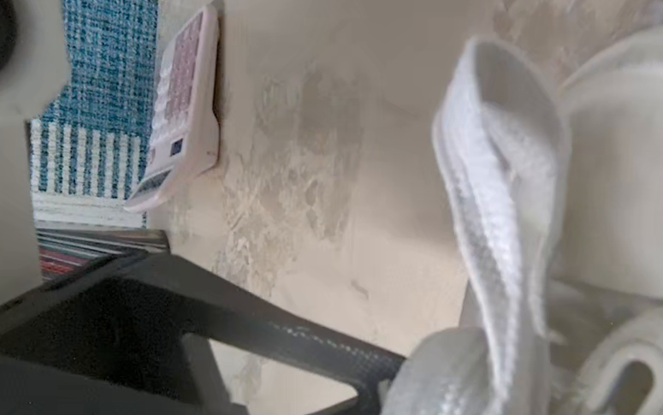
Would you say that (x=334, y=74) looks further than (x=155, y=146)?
No

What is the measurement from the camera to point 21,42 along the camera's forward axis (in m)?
0.135

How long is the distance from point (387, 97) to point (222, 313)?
0.152 metres

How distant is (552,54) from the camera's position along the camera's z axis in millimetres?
186

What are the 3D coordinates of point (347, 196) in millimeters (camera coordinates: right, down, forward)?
(10, -4, 294)

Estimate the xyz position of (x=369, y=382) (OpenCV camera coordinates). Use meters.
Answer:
(0.009, 0.038, 0.131)

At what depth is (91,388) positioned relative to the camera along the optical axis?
11.3 cm

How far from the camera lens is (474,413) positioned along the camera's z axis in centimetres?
8.5

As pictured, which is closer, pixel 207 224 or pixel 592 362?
pixel 592 362

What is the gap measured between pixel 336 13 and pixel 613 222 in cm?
24.0

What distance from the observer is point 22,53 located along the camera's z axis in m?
0.135

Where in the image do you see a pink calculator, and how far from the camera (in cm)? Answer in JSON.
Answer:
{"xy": [186, 109], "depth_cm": 46.7}

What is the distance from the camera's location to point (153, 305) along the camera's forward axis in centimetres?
15.2

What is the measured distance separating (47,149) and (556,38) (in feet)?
2.042

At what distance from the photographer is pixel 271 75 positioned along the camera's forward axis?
1.268ft

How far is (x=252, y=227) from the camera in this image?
0.402 m

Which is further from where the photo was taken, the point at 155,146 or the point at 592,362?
the point at 155,146

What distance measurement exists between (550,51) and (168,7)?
495mm
